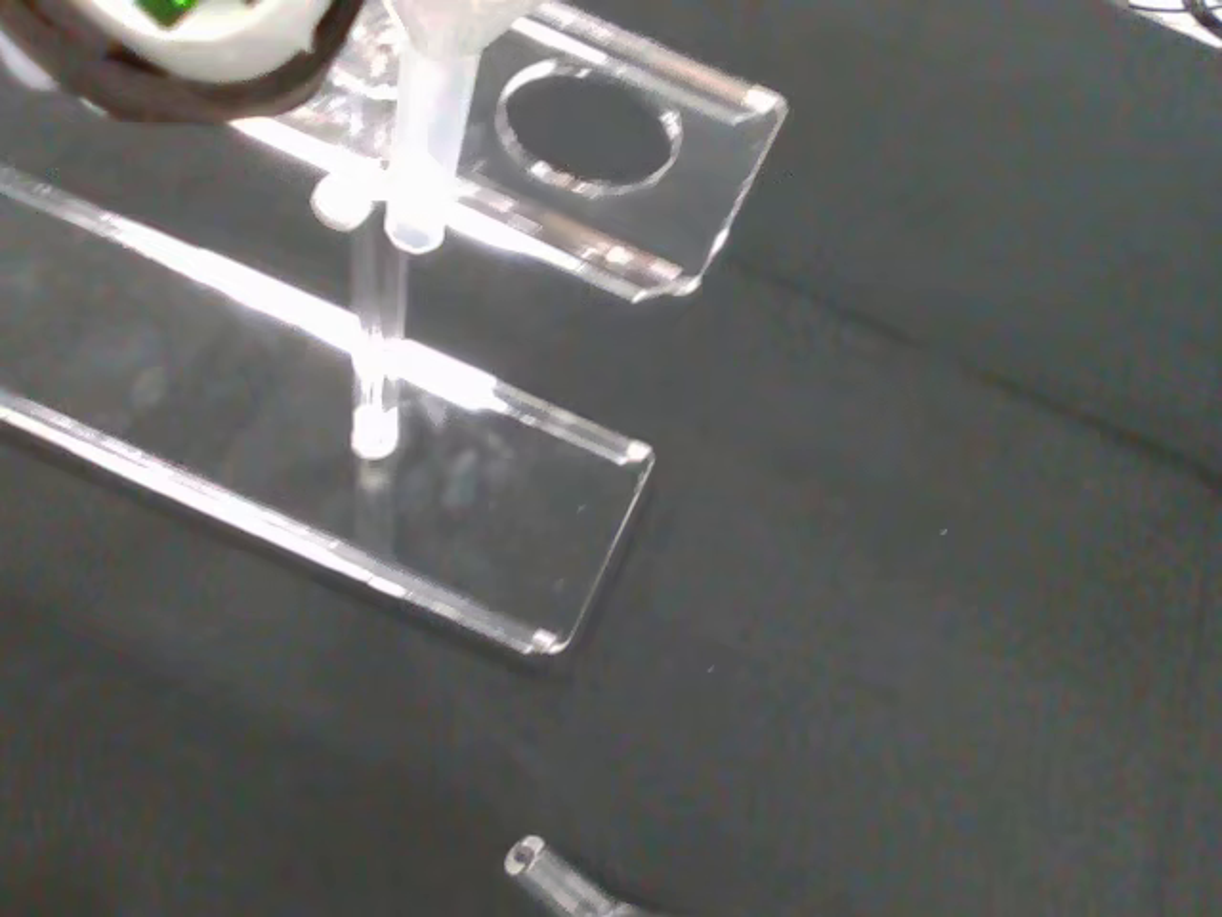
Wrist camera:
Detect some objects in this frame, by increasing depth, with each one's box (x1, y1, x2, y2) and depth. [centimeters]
clear glass tube: [349, 218, 409, 460], 36.2 cm
clear acrylic rack: [0, 0, 787, 657], 44.7 cm

